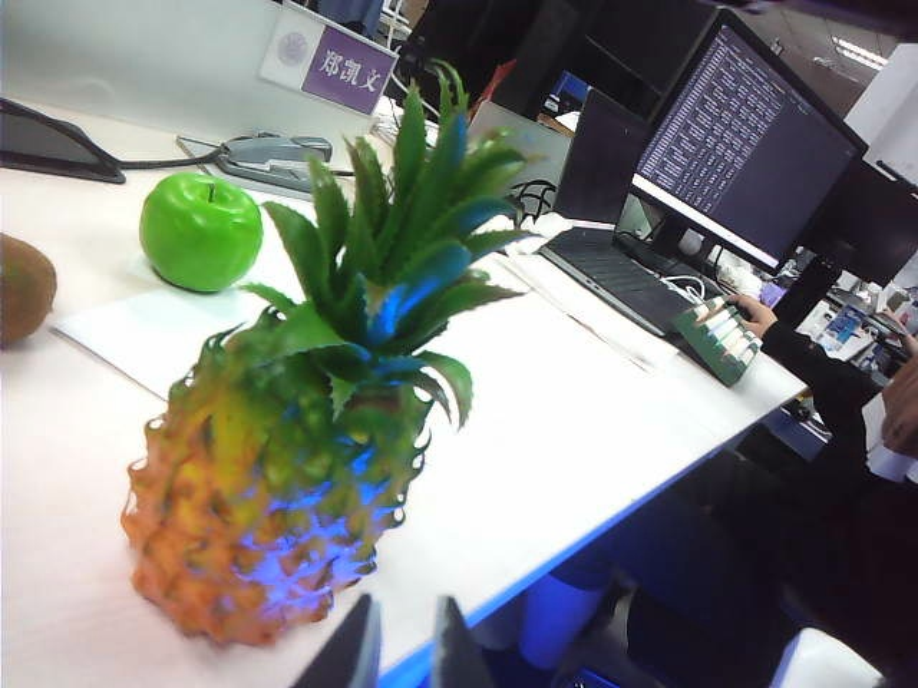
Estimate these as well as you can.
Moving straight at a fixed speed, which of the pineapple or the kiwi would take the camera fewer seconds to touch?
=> The pineapple
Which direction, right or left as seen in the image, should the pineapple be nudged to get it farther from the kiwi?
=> Right
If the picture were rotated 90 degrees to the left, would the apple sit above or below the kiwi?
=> Above
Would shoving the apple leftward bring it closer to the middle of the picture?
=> No
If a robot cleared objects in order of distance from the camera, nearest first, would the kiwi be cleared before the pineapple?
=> No
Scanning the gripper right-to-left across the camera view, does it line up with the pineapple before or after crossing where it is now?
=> After
